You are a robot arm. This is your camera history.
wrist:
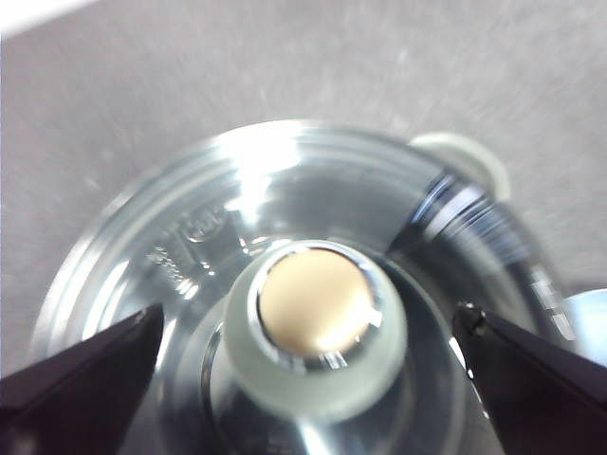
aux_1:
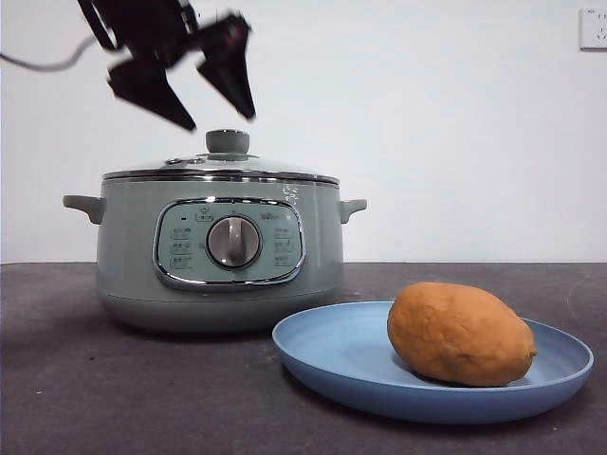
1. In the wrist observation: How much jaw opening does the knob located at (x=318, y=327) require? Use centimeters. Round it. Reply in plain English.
Close to 4 centimeters.
